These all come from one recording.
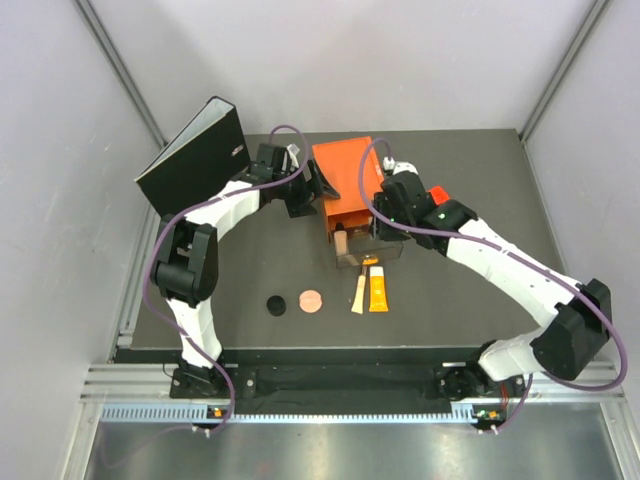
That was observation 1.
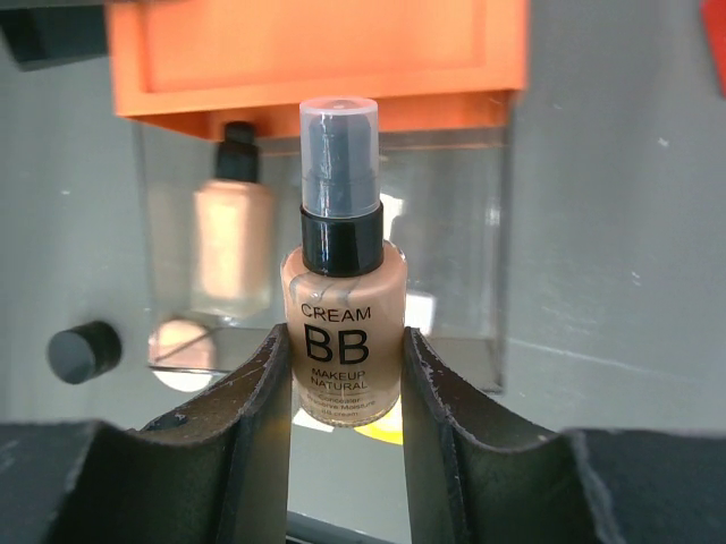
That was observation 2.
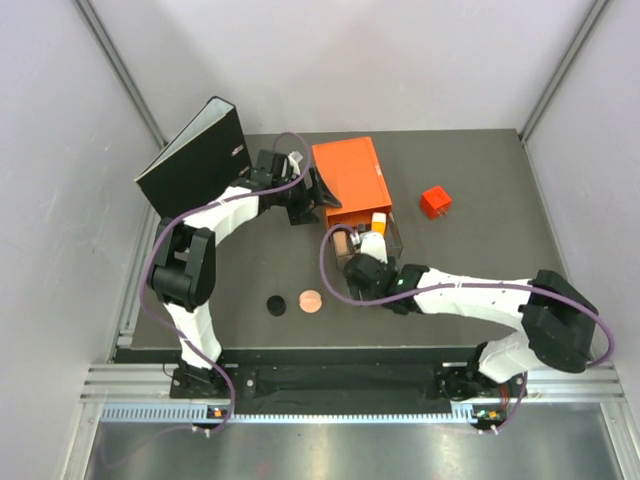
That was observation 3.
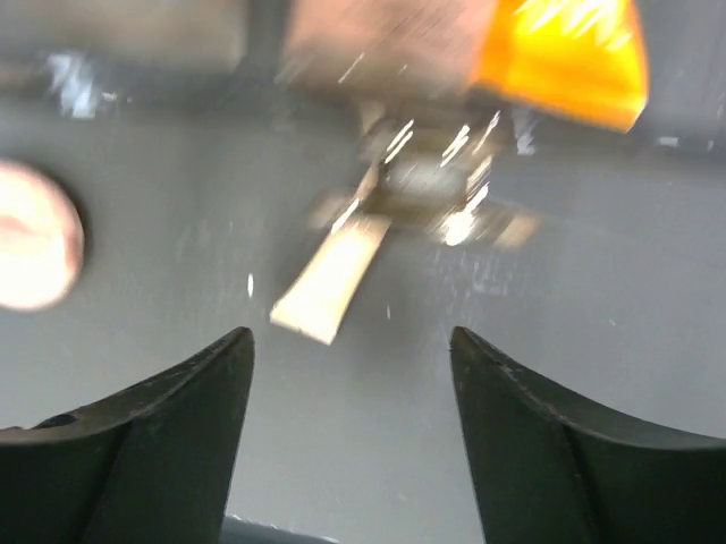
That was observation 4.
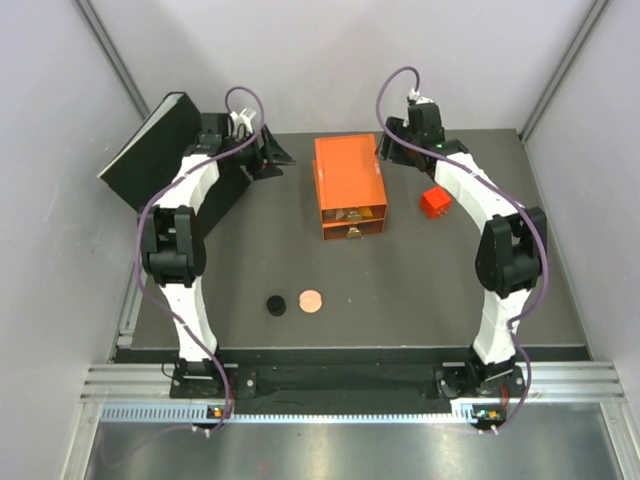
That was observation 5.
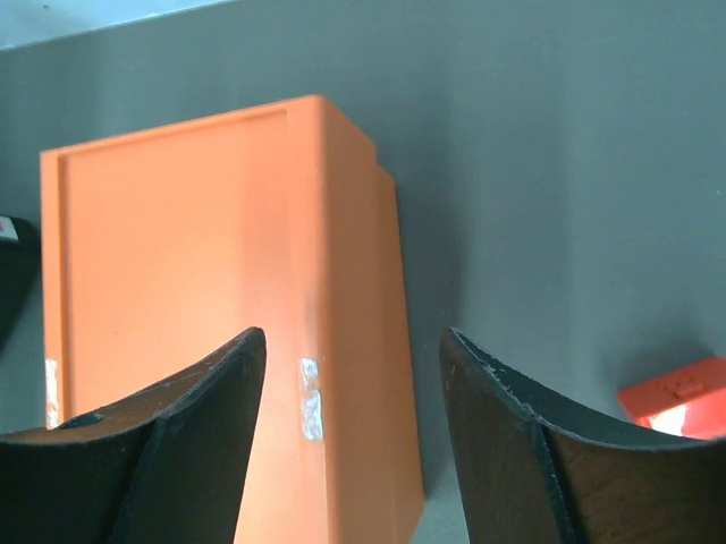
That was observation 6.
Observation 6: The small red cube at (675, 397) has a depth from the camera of 223 mm.
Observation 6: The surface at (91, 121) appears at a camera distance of 433 mm.
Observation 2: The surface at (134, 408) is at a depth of 384 mm.
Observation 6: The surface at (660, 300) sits 262 mm from the camera.
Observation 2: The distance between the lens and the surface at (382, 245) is 124 mm.
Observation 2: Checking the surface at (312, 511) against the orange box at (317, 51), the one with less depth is the orange box at (317, 51).
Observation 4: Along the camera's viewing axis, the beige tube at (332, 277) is 193 mm out.
